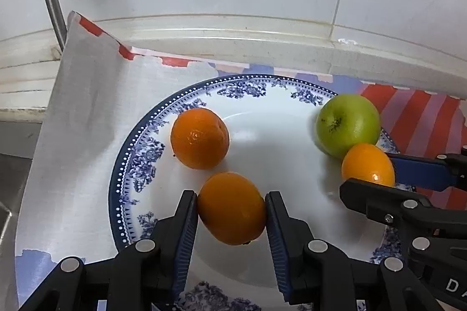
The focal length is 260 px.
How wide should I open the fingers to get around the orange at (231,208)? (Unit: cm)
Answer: I'd say 2.9 centimetres.
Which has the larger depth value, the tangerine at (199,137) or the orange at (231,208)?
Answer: the tangerine
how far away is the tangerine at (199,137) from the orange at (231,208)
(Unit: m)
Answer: It's about 0.060 metres.
